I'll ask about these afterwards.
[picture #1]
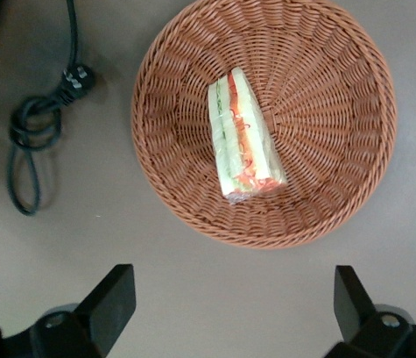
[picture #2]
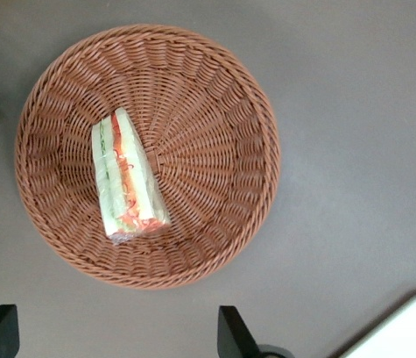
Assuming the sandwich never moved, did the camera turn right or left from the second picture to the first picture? left
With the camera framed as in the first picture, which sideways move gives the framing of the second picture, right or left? right
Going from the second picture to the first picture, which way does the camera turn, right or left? left
